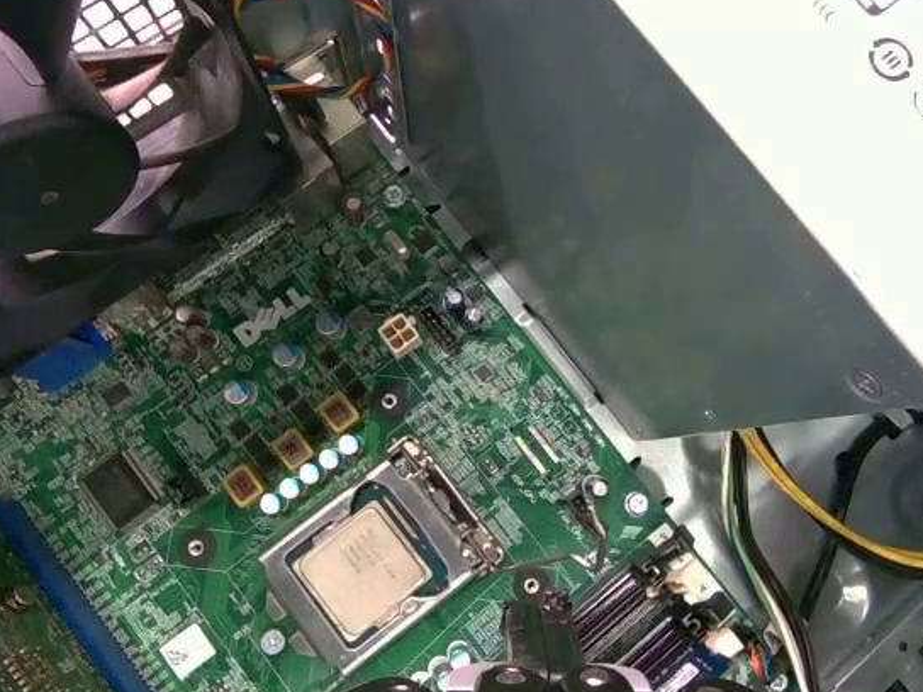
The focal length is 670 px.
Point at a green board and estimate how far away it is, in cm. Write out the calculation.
Pixel: (497, 419)
Edge pixels: (116, 634), (512, 320)
Size in the image = √((512 - 116)² + (634 - 320)²) = 505 px
Physical size ≈ 15.9 cm
Distance = focal length × physical size / size in the image = 670 × 15.9 / 505 = 21.1 cm
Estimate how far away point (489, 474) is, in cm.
22.1
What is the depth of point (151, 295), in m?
0.205
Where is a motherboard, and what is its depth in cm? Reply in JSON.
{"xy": [287, 501], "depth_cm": 21.3}
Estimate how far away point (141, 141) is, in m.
0.173
